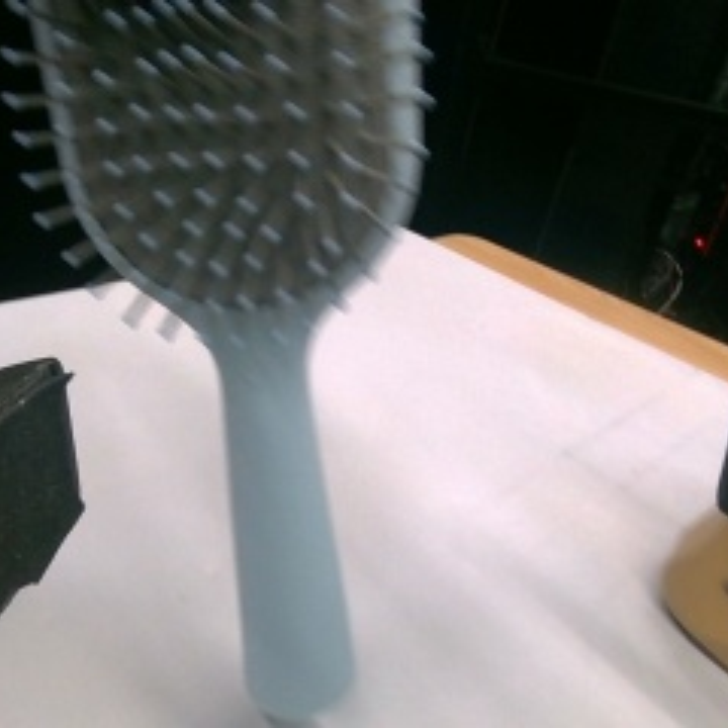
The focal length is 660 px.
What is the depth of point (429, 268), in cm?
50.4
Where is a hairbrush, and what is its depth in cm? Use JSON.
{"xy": [232, 131], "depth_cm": 12.5}
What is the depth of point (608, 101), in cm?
122.0
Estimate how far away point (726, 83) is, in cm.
163.2
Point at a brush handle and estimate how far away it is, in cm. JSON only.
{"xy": [301, 668], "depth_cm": 17.0}
